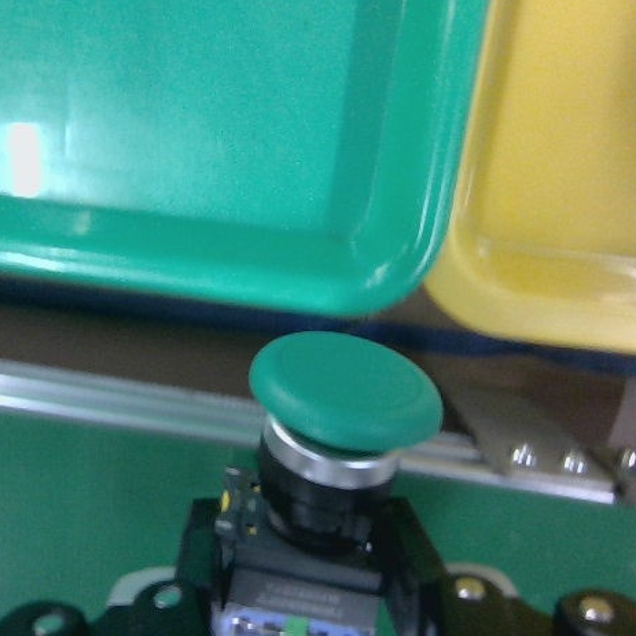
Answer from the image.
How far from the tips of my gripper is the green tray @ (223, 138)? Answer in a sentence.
From the fingertips, the distance to the green tray @ (223, 138) comes to 12.8 cm.
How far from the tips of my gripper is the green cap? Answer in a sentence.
From the fingertips, the distance to the green cap comes to 4.5 cm.
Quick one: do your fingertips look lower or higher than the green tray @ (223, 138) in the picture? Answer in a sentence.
In the picture, the fingertips appear lower than the green tray @ (223, 138).
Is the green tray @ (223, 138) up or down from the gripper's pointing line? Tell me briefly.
Move the gripper up.
